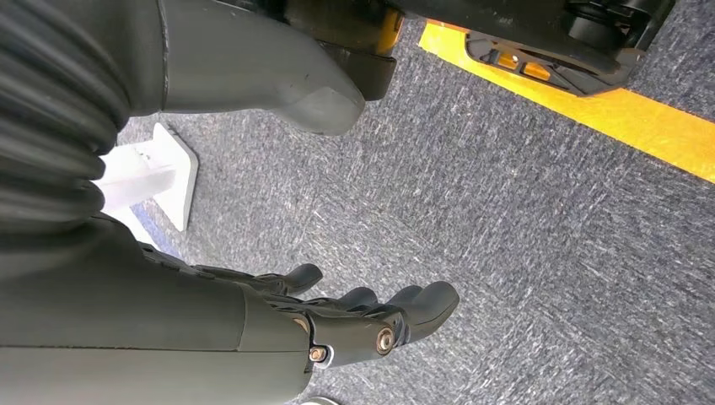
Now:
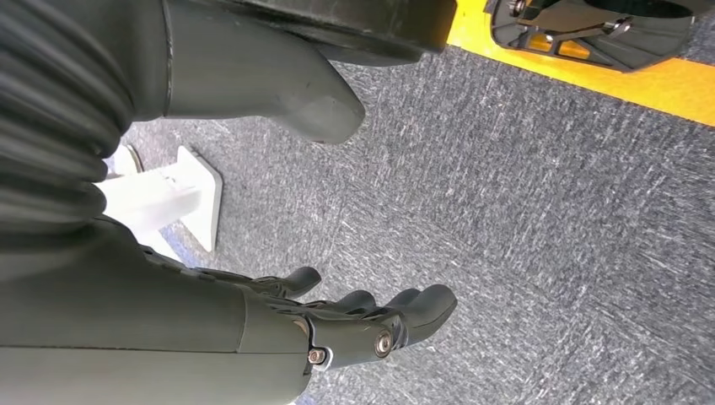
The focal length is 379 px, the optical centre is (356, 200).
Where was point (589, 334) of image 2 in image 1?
[531, 331]
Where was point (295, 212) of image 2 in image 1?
[269, 198]
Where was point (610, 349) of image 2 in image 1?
[547, 346]
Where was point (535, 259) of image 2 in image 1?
[489, 260]
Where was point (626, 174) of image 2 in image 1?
[574, 189]
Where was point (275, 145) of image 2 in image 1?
[253, 131]
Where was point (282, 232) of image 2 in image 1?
[254, 217]
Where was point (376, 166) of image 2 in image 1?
[350, 161]
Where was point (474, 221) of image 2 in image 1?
[437, 221]
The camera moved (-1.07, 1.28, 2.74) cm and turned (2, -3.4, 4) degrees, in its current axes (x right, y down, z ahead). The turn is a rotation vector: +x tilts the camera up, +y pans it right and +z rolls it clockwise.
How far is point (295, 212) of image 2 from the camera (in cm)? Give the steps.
Same point in image 1: (269, 198)
Lens distortion: small
With the camera's turn undone = (269, 198) rotated by (-2, 3.4, -4) degrees = (293, 216)
Parallax in y = 216 - 212 = 4 px, too small to triangulate
Depth by eye ≈ 85.6 cm
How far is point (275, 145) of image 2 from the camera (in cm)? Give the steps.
Same point in image 1: (253, 131)
Lens distortion: small
With the camera's turn undone = (253, 131) rotated by (-2, 3.4, -4) degrees = (273, 152)
Parallax in y = 152 - 145 = 7 px, too small to triangulate
Depth by eye ≈ 86.9 cm
